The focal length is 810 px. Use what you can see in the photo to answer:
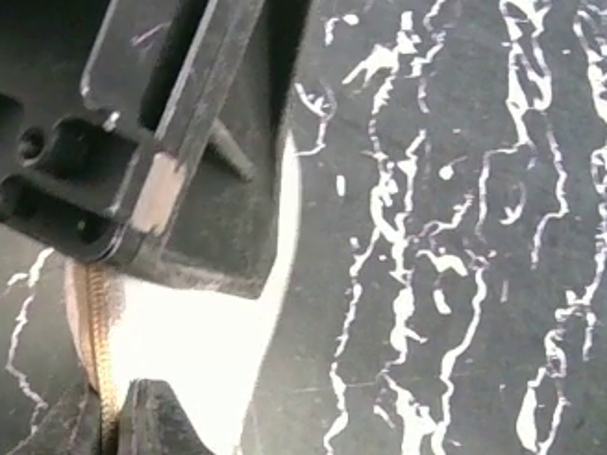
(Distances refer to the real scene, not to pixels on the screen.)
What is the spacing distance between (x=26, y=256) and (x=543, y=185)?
0.26 meters

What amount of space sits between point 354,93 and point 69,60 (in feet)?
1.04

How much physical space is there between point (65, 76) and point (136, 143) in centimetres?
1.1

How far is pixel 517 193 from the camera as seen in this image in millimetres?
420

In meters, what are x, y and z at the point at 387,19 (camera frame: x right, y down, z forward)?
(0.040, -0.104, 0.431)

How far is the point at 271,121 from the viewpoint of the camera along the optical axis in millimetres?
159

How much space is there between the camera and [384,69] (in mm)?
416

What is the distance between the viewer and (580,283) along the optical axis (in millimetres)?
414

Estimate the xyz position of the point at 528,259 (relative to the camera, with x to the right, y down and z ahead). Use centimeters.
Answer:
(10.4, 1.7, 40.6)

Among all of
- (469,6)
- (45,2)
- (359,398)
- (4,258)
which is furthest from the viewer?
(469,6)

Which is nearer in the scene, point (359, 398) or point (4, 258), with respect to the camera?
point (4, 258)

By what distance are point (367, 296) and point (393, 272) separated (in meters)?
0.02

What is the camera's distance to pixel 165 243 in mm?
134

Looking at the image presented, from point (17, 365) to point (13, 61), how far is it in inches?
8.31

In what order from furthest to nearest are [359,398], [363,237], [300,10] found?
[363,237]
[359,398]
[300,10]

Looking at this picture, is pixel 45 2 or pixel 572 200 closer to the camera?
pixel 45 2

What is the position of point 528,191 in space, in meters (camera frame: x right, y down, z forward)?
(0.108, -0.016, 0.424)

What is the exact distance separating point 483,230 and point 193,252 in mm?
275

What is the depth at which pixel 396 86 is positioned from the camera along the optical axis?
415 millimetres

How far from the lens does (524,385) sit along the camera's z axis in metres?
0.38

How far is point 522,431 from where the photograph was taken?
366 millimetres

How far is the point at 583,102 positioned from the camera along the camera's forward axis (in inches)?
18.36
